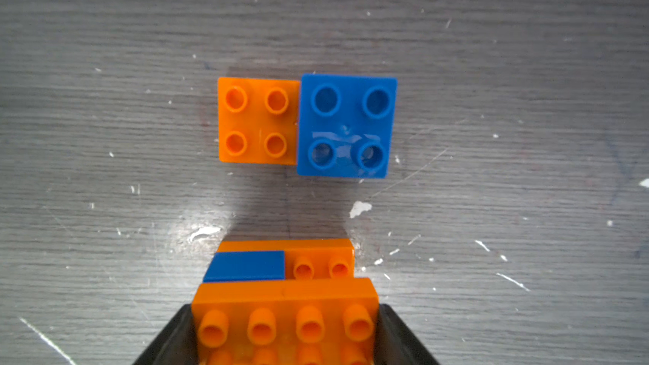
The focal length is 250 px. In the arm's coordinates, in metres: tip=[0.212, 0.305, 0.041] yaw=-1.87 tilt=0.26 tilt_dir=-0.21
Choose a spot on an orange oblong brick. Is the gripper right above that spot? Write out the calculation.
Orange oblong brick: pixel (286, 293)
Where the gripper would land: (294, 316)
Gap right in the image ≈ -0.002 m
Gap up in the image ≈ 0.014 m
Image right, in the arm's axes = (cos(yaw), sin(yaw)) = (cos(-1.87), sin(-1.87)) = (-0.295, -0.956)
Image up, in the arm's axes = (-sin(yaw), cos(yaw)) = (0.956, -0.295)
Move = gap right · image right + gap up · image up = -0.002 · (-0.295, -0.956) + 0.014 · (0.956, -0.295) = (0.014, -0.002) m
Target = tip + move = (0.212, 0.305) + (0.014, -0.002) = (0.226, 0.303) m
Distance to move = √(0.014² + (-0.002)²) = 0.014 m
Lined up (within 0.02 m)? 0.014 < 0.02, so yes
